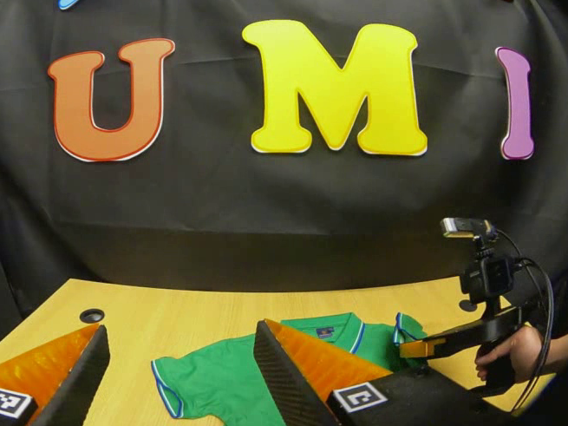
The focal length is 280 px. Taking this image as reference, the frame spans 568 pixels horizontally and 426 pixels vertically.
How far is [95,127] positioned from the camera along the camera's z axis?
358mm

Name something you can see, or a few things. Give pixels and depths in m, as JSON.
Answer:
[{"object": "worktop", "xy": [157, 312], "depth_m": 0.398}]

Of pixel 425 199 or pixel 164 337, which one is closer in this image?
pixel 164 337

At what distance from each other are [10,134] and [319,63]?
57.2cm

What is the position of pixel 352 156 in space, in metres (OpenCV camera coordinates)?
(0.117, -0.101, 0.443)

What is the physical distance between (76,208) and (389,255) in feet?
1.927

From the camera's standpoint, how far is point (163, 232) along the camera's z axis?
434 millimetres

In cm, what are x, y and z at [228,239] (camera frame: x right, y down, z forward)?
(-9.2, 5.0, 45.8)

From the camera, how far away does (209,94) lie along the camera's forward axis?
38.6 centimetres

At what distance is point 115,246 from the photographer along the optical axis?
42.4 centimetres

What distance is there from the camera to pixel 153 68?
0.351 metres

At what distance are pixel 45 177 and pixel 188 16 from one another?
420 millimetres

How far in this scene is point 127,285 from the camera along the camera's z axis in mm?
450

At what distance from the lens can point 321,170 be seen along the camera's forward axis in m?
0.445

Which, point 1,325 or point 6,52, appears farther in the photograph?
point 1,325

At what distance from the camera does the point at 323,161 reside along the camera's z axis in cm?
44.3

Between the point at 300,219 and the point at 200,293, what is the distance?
0.230 m
